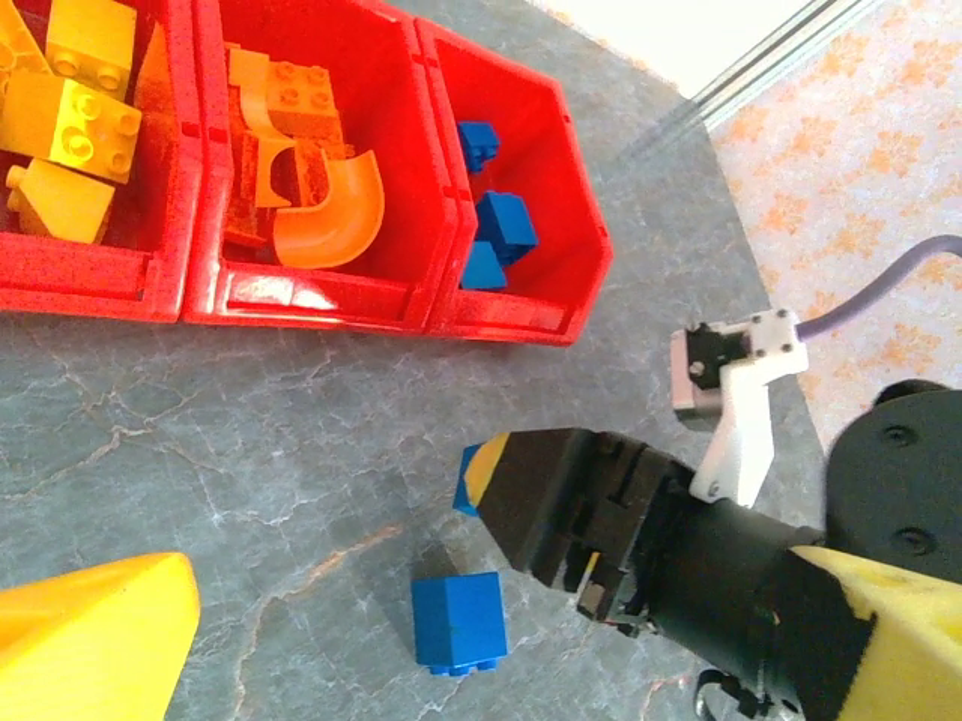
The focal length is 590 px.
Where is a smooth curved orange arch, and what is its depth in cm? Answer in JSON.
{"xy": [325, 233], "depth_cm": 30.0}
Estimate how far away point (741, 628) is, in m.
0.181
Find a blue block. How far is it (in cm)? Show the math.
Location: (459, 609)
Edges: (454, 578), (464, 673)
Apparent span = sqrt((464 - 454)^2 + (673 - 578)^2) = 96 px
Actual span: about 4.1 cm
Distance = focal length * actual span / apparent span = 590 * 4.1 / 96 = 25.2 cm
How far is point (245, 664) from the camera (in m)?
0.240
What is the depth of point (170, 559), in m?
0.088
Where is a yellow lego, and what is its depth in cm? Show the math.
Location: (57, 120)
Edges: (59, 162), (81, 86)
Apparent span = sqrt((81 - 59)^2 + (162 - 86)^2) = 79 px
Actual span: about 3.1 cm
Distance = focal length * actual span / apparent span = 590 * 3.1 / 79 = 23.2 cm
